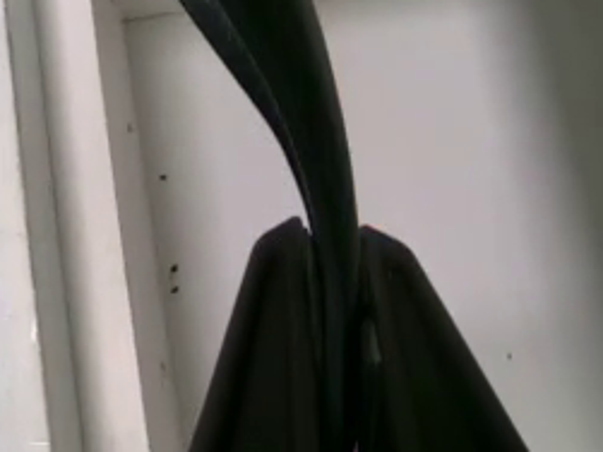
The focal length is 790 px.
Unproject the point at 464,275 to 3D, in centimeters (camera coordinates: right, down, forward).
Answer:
(7.4, 2.4, 36.5)

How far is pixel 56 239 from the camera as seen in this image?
0.222 metres

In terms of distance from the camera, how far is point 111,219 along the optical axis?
0.237m

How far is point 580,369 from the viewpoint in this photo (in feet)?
1.158

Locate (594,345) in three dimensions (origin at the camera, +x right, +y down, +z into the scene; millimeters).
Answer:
(131, 55, 356)

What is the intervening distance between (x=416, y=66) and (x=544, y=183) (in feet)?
0.280

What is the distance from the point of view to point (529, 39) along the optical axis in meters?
0.403

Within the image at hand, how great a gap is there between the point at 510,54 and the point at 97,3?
0.212m

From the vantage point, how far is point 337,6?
40.8 cm

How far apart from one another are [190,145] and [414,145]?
110 millimetres

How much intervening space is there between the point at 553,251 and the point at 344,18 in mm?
155

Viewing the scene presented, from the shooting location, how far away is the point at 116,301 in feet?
0.753

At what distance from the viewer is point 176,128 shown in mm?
395

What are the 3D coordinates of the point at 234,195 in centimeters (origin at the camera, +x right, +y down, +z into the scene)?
(-3.4, -1.4, 38.3)

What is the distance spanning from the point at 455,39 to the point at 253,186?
12.6 cm

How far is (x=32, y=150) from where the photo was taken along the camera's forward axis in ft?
0.705

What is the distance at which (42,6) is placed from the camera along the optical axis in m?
0.251
